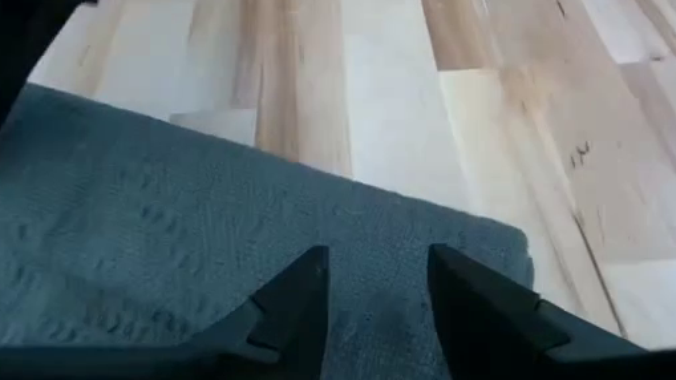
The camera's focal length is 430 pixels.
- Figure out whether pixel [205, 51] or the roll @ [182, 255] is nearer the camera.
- It's the roll @ [182, 255].
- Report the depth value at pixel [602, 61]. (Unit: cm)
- About 21.0 cm from the camera.
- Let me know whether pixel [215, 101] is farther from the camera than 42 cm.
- no
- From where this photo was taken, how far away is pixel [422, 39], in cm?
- About 22.9 cm.
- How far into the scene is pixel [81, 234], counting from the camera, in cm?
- Pixel [81, 234] sits about 15.2 cm away.
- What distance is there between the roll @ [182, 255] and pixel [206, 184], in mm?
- It's about 28 mm.
